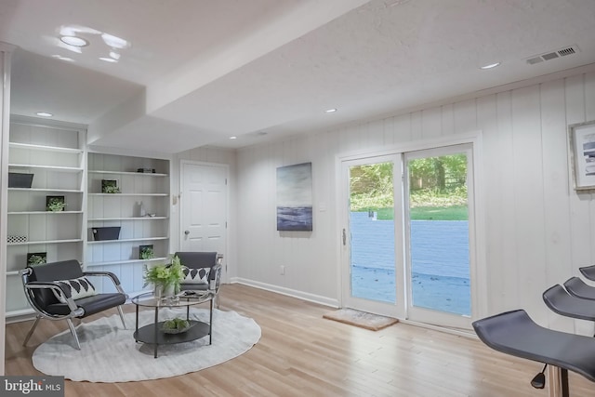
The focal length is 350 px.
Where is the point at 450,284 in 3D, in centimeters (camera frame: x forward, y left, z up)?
(379, -165, -92)

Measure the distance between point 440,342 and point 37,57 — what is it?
4.32 metres

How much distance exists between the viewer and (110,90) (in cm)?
348

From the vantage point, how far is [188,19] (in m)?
2.21

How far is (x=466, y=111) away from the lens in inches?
144

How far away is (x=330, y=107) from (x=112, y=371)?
9.64ft

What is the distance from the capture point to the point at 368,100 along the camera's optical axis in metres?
3.76

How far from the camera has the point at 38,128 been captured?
4629 mm

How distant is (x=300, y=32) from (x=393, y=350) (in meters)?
2.84

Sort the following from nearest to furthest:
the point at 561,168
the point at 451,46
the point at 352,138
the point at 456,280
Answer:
1. the point at 451,46
2. the point at 561,168
3. the point at 456,280
4. the point at 352,138

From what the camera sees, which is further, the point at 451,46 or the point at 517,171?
the point at 517,171

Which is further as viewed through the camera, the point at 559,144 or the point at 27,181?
the point at 27,181

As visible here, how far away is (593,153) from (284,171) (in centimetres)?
379

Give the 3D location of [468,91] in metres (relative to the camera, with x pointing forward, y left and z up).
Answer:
(3.49, -1.69, 1.06)

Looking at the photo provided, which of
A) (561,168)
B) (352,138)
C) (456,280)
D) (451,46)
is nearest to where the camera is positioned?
(451,46)

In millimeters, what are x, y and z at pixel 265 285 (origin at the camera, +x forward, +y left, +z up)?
(5980, 545, -1486)

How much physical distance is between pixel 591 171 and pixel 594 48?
0.98 m

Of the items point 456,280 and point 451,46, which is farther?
point 456,280

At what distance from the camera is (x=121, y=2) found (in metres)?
2.02

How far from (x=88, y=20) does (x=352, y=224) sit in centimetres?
355

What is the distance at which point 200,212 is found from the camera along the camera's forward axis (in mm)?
6113

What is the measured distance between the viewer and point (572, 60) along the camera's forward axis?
9.18ft

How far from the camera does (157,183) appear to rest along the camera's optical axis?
19.0 feet
